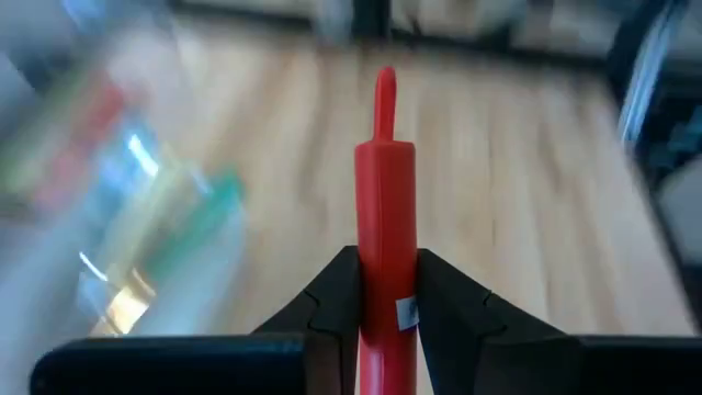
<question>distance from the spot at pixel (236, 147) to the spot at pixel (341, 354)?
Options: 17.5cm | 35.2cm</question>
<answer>35.2cm</answer>
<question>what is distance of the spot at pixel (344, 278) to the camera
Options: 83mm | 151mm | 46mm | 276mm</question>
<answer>83mm</answer>
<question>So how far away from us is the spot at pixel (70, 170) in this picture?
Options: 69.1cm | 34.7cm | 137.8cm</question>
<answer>34.7cm</answer>
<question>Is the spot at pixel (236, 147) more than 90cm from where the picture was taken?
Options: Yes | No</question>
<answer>No</answer>
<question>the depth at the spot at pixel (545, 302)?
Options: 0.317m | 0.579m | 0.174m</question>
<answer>0.317m</answer>
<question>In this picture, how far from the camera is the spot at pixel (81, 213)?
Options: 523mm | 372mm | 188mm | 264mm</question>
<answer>264mm</answer>
